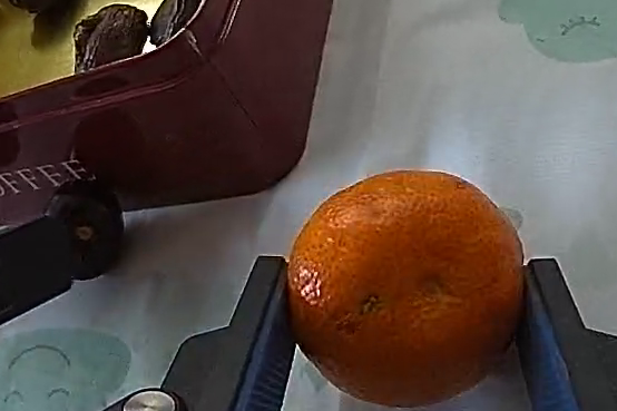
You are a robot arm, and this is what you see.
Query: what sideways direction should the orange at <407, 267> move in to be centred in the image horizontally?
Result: Left
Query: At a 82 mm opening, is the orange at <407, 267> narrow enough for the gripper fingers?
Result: Yes
